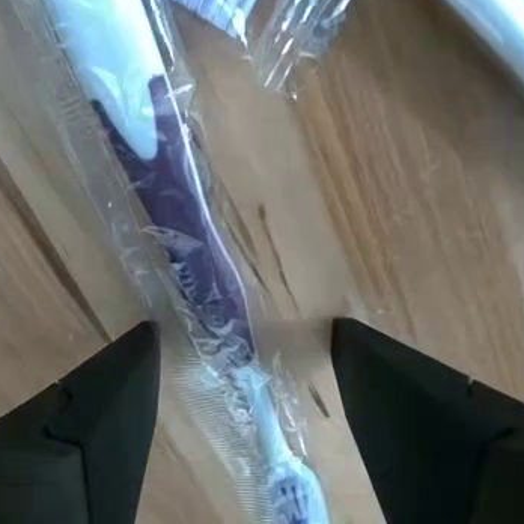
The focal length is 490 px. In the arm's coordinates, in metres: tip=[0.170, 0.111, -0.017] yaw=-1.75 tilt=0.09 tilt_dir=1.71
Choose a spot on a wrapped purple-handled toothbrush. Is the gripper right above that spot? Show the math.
Wrapped purple-handled toothbrush: at (198, 283)
Going straight down, the gripper lands at: (259, 336)
Gap right in the image ≈ -0.013 m
Gap up in the image ≈ 0.015 m
Image right, in the arm's axes = (cos(yaw), sin(yaw)) = (cos(-1.75), sin(-1.75)) = (-0.178, -0.984)
Image up, in the arm's axes = (-sin(yaw), cos(yaw)) = (0.984, -0.178)
Move = gap right × image right + gap up × image up = -0.013 × (-0.178, -0.984) + 0.015 × (0.984, -0.178) = (0.017, 0.010) m
New position = tip + move = (0.170, 0.111) + (0.017, 0.010) = (0.187, 0.121) m
Length of the move = √(0.017² + 0.010²) = 0.01972 m
Lined up (within 0.02 m)? 0.01972 < 0.02, so yes
